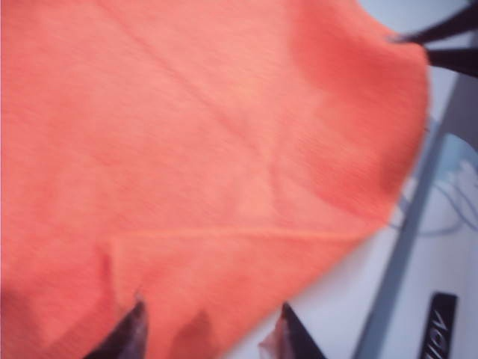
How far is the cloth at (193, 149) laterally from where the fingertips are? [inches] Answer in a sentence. Centering the tool tip on the cloth at (193, 149) calls for a sideways translation of 0.8in to the left.
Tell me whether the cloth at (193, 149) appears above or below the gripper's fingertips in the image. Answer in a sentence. In the image, the cloth at (193, 149) is above the gripper's fingertips.
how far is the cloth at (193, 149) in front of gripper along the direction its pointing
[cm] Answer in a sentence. Along the tool axis, the cloth at (193, 149) sits beyond the tool tip by 11.1cm.
